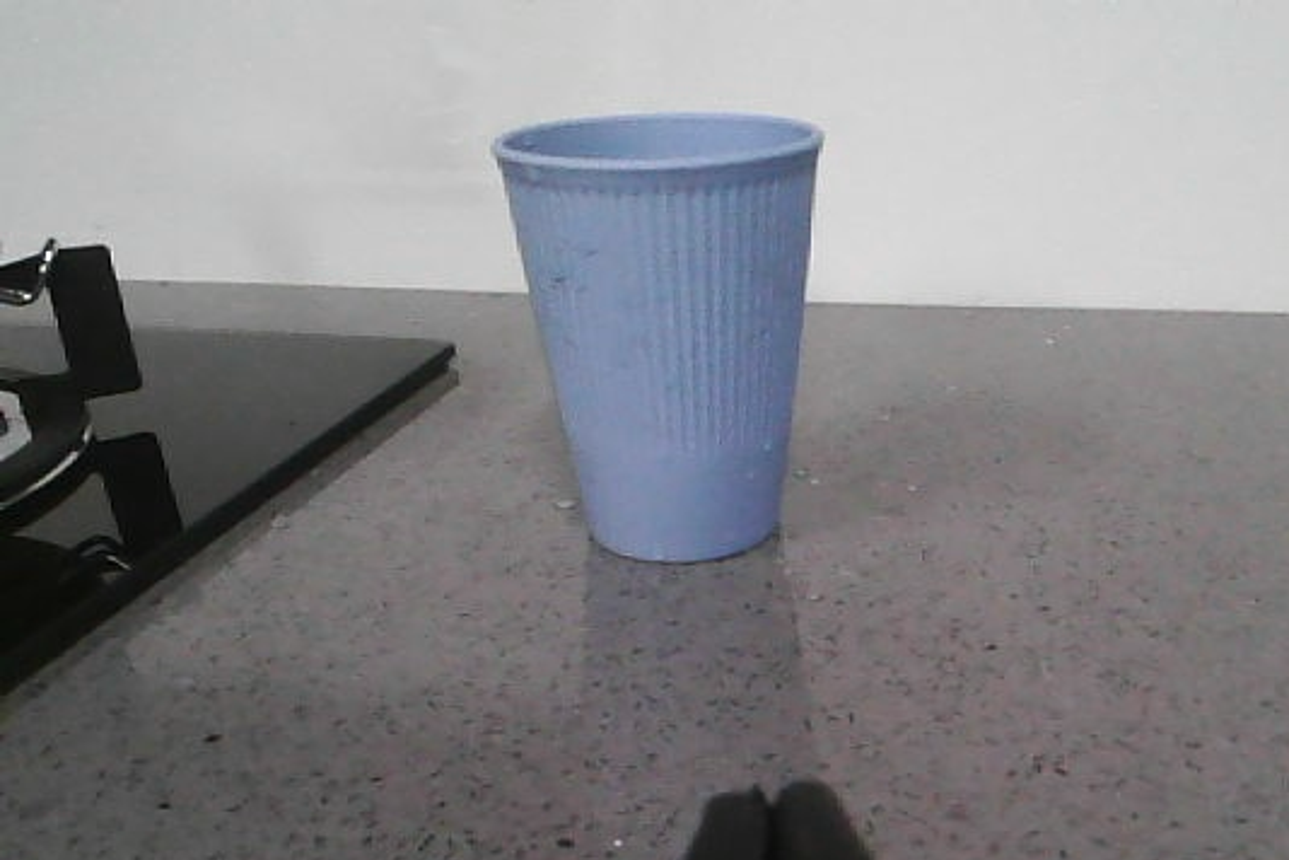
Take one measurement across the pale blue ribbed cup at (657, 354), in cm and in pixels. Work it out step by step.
Actual span ≈ 12.4 cm
Opposite edges: (657, 114), (657, 559)
Span in the image = 559 - 114 = 445 px
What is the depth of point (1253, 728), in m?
0.252
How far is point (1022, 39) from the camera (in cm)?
49.4
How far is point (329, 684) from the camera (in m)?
0.273
